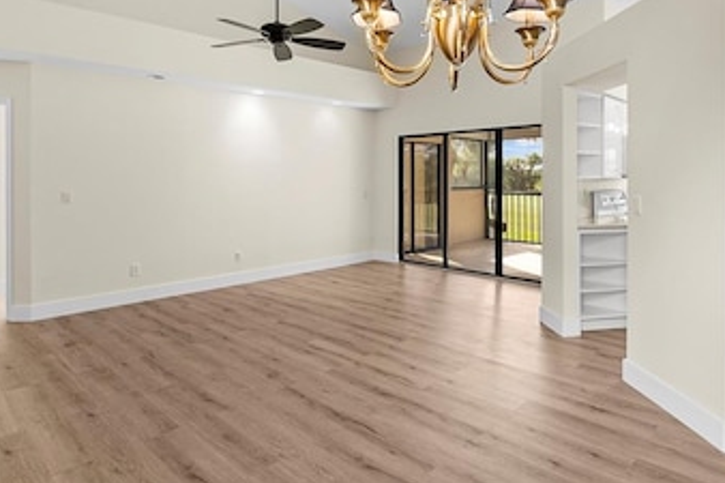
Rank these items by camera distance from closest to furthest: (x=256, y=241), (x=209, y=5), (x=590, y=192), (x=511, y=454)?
1. (x=511, y=454)
2. (x=590, y=192)
3. (x=209, y=5)
4. (x=256, y=241)

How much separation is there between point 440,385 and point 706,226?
6.18 feet

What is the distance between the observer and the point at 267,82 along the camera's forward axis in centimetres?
615

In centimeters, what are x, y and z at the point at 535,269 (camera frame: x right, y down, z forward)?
(249, 34, 703)

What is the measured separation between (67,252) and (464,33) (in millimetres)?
4773

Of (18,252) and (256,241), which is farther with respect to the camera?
(256,241)

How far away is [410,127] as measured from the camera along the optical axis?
780 centimetres

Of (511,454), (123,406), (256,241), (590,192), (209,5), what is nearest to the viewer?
(511,454)

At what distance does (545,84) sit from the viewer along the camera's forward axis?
4.36 meters

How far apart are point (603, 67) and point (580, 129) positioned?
1300mm

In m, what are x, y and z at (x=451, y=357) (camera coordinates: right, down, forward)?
(0.71, 0.85, 3.95)

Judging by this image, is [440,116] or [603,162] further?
[440,116]

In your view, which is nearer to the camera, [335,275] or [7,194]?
[7,194]

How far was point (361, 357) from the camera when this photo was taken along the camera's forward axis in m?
4.01

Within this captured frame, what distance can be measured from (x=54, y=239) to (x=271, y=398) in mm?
3364

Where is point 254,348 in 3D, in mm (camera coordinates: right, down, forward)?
(-848, 823, 4301)

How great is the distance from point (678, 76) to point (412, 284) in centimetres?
444

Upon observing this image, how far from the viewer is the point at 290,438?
2835 millimetres

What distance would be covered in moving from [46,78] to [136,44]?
0.91m

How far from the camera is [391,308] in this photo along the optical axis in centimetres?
546

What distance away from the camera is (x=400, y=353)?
4083 mm

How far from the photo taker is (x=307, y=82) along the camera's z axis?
6.65 metres

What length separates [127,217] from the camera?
578 centimetres
